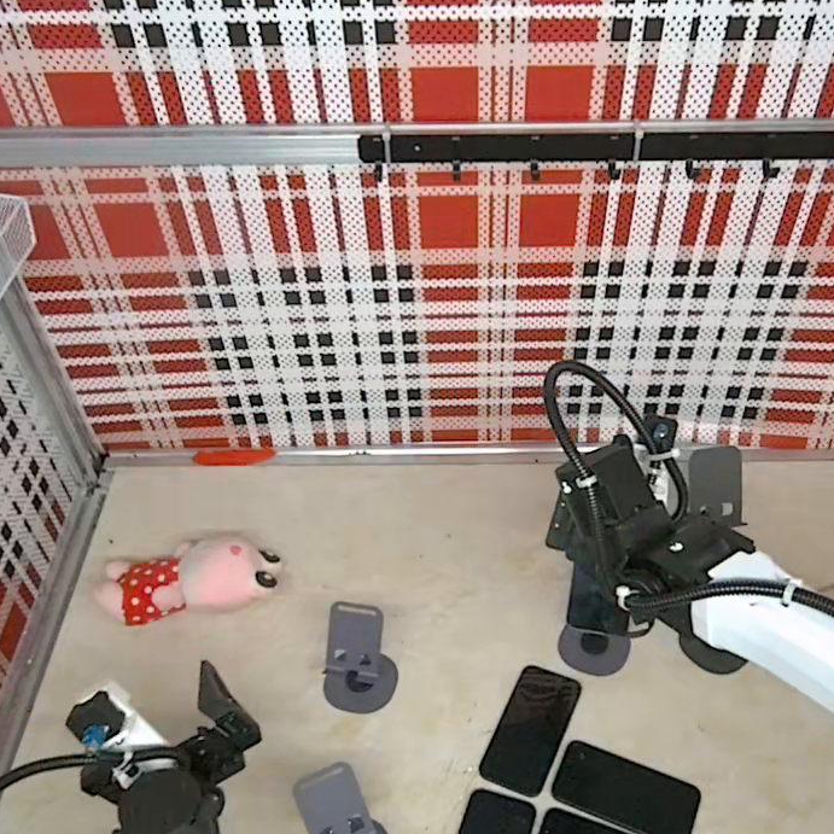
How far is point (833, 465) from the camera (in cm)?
124.4
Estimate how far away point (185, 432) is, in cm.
126.3
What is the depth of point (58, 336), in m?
1.12
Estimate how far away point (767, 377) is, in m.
1.20
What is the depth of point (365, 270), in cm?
106.4
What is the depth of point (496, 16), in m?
0.83
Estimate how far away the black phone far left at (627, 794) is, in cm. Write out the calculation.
Edge pixels: (558, 768), (696, 820)
Physical size ≈ 15.2 cm
Apparent size = √((696 − 558)² + (820 − 768)²) = 147 px
Focal length ≈ 880 px
Depth = focal length × physical size ÷ apparent size = 880 × 15.2 ÷ 147 = 91.0 cm
